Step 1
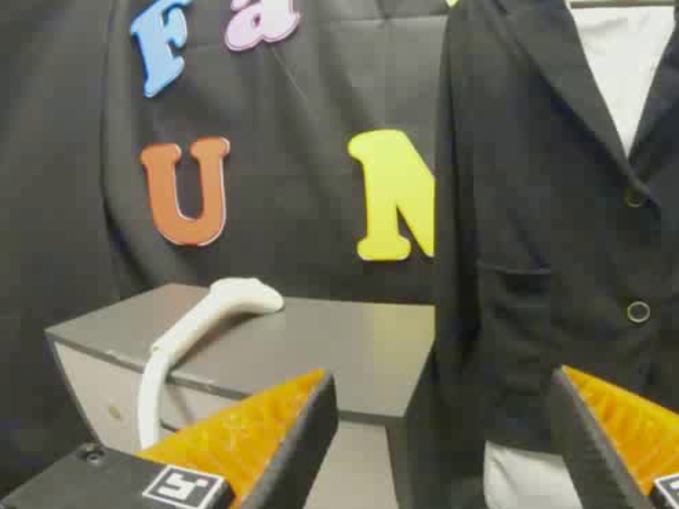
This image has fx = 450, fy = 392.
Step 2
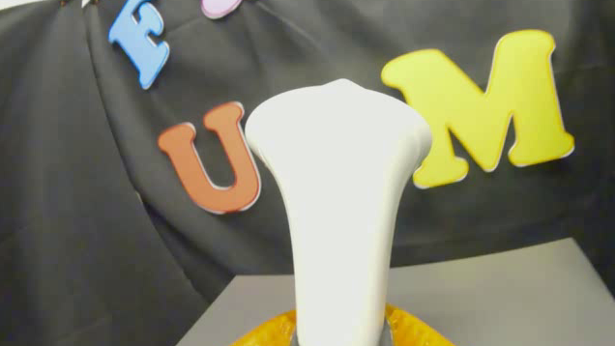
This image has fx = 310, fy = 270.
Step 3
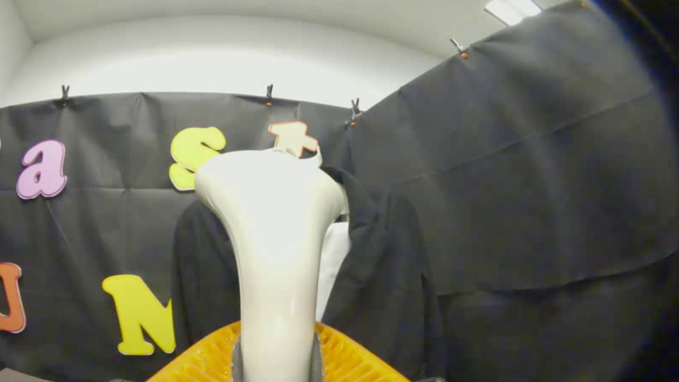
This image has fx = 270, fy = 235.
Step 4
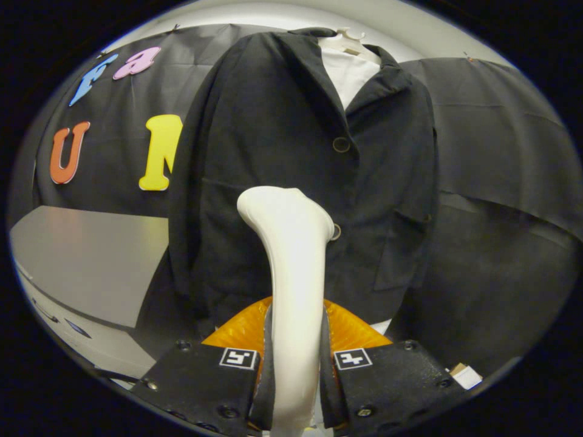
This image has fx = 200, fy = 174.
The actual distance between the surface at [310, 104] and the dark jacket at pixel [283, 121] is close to 4.4 centimeters.
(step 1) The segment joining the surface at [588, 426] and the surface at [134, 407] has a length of 59.1 centimeters.
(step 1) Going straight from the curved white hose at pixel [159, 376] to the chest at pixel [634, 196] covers 54.9 centimeters.
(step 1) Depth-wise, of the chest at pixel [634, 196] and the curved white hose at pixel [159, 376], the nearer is the chest.
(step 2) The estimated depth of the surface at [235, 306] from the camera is 43.0 centimeters.
